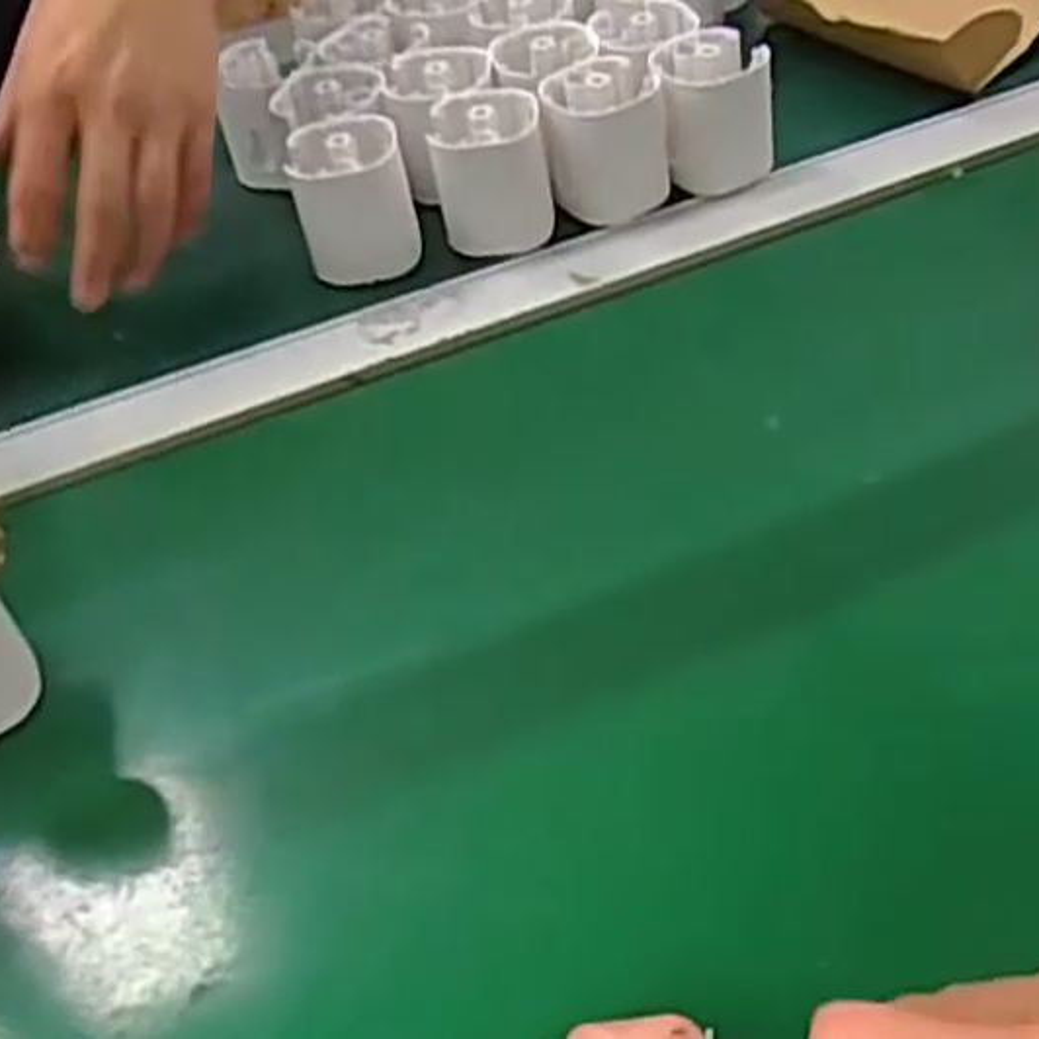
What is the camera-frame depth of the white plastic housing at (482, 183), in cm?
70.5
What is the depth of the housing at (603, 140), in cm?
71.5
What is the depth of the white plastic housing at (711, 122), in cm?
72.3
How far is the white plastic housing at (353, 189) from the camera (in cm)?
69.6
